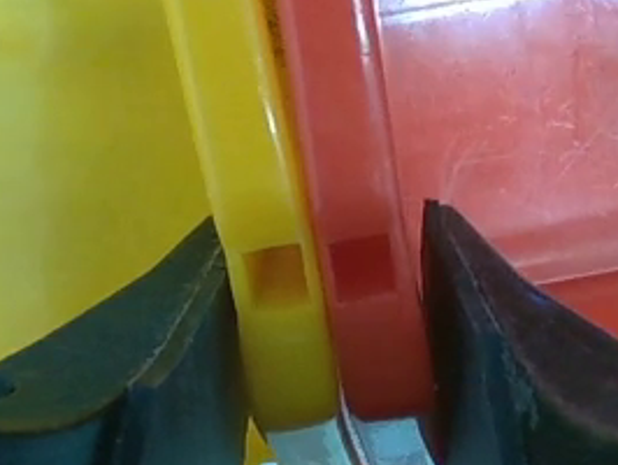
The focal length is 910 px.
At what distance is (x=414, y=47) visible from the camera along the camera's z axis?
173 mm

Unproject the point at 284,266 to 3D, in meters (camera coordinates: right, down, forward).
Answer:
(-0.003, 0.004, 0.111)

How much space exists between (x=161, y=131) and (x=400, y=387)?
0.279 feet

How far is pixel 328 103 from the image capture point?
10.8 cm

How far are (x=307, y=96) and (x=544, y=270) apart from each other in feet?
0.301

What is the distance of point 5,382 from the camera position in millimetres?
79

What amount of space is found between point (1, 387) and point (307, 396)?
1.73 inches

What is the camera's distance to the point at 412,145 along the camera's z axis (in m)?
0.177

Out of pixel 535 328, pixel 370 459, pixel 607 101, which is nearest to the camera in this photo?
pixel 535 328

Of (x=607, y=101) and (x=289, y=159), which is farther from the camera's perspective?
(x=607, y=101)

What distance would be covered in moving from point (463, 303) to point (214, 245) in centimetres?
3.6

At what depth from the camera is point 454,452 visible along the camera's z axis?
0.102 m

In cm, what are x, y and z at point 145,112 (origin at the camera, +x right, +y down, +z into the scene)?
(-3.2, -2.4, 17.8)

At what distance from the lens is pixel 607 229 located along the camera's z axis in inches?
7.10

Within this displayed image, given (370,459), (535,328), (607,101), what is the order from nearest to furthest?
(535,328), (370,459), (607,101)

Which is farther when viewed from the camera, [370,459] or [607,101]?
[607,101]

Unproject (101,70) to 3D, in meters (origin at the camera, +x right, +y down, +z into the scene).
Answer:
(-0.040, -0.032, 0.177)

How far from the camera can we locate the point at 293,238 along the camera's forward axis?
10.9 centimetres

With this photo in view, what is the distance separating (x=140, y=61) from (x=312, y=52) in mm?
78

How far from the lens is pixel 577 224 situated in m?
0.180

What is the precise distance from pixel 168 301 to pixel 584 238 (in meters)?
0.106

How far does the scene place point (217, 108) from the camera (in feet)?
0.346

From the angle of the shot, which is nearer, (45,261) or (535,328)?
(535,328)
